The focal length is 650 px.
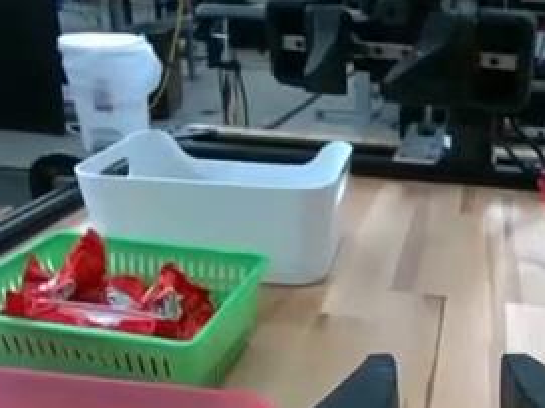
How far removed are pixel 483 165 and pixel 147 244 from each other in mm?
428

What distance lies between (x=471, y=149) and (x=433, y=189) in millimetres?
70

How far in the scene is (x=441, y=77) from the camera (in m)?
0.41

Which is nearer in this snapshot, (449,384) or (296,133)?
(449,384)

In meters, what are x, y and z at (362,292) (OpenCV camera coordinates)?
(0.069, 0.067, 0.484)

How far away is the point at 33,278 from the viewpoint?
0.42 meters

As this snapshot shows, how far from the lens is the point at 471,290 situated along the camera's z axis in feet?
1.57

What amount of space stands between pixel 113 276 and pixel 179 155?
210 millimetres

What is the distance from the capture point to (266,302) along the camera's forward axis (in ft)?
1.55

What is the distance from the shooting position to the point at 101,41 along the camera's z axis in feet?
13.66

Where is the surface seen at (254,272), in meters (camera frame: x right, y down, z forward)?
(-0.009, 0.040, 0.387)

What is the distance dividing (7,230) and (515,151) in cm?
53.0

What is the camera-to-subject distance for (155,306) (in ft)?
1.27

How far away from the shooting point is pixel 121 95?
4.21 meters

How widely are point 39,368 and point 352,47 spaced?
0.919 feet

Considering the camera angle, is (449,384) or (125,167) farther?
(125,167)

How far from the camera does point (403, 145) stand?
0.78 metres

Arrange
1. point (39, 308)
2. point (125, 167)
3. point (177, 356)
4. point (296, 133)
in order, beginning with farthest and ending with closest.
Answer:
point (296, 133)
point (125, 167)
point (39, 308)
point (177, 356)

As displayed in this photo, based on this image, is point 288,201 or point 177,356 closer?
point 177,356

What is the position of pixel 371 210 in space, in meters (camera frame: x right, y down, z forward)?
(0.100, 0.006, 0.648)

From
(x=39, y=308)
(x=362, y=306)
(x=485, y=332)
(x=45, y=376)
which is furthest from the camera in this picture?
(x=362, y=306)

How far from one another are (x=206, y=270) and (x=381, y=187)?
0.33 meters

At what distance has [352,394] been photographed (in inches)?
3.35
